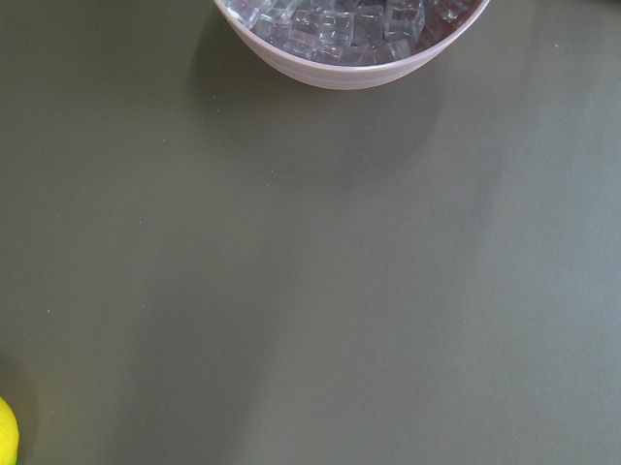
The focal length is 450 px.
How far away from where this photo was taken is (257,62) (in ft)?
1.203

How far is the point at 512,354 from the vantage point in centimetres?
33.8

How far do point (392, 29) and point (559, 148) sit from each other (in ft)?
0.559

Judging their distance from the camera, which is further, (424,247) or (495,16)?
(495,16)

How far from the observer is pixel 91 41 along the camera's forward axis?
36.7cm

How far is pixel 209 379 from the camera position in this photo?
33.2cm

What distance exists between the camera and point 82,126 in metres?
0.357

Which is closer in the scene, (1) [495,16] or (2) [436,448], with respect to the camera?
(2) [436,448]

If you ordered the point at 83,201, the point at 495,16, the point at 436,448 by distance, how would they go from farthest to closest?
the point at 495,16
the point at 83,201
the point at 436,448

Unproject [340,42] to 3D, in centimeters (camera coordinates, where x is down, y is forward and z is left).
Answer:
(-13.1, 31.1, -2.0)

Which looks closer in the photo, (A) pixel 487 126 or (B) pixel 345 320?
(B) pixel 345 320

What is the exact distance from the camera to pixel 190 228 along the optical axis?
1.140ft

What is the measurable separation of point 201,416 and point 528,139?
0.332 metres

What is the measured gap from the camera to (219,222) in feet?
1.143

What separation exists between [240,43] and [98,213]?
17.8 centimetres

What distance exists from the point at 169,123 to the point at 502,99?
27.0cm

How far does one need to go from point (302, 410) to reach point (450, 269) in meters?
0.154

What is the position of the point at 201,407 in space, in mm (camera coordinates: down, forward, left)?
(130, 330, 81)

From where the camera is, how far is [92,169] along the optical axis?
0.352 m

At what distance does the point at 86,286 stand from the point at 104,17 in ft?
0.724

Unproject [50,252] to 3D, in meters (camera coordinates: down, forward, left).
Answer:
(0.016, 0.343, 0.200)

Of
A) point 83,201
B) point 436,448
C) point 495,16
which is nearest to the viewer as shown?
point 436,448

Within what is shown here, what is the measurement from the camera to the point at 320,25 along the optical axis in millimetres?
314
